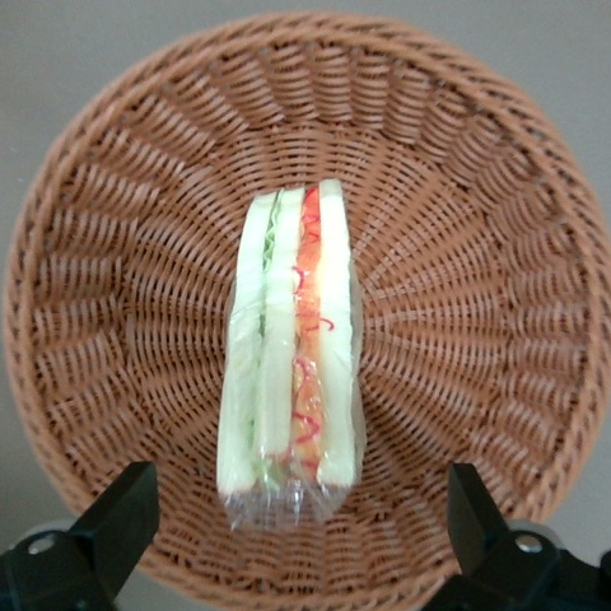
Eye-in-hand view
how far ahead along the gripper direction is the basket at (491, 306)
A: 4.5 in B: 3.2 in
Answer: A
What is the two-direction offset between the gripper axis and the sandwich at (290, 358)?
A: left 0.3 in, up 1.3 in B: left 0.3 in, down 1.3 in
Answer: A
Determine whether the gripper is lined up with the basket at (491, 306) to a tolerance of 2 in.
A: Yes B: No
Answer: B
